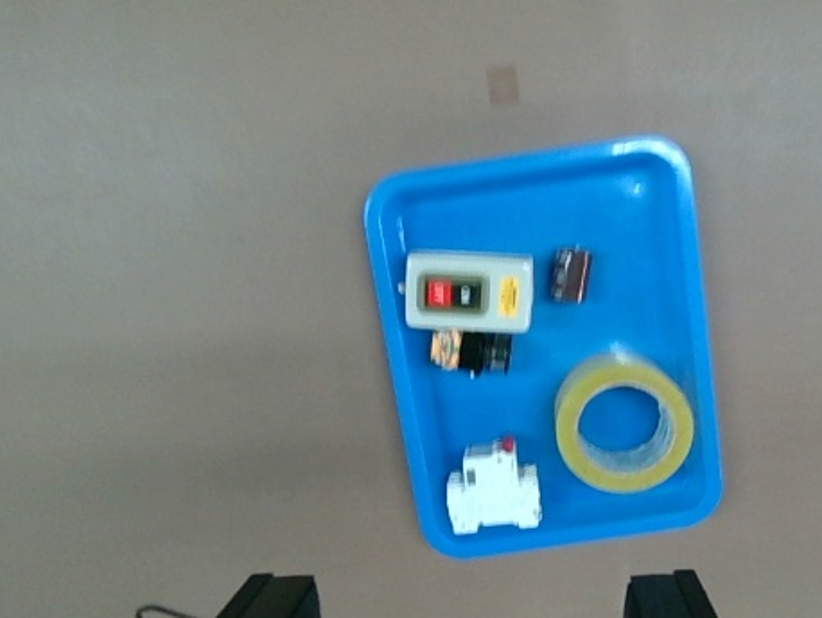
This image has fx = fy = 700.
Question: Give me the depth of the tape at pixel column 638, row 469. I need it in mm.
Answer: Close to 585 mm.

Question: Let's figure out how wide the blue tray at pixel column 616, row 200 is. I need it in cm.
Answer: Best guess: 26.2 cm.

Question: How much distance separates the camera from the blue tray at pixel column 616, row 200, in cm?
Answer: About 58.0 cm.

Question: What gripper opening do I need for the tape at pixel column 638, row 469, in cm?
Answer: Roughly 11.9 cm.

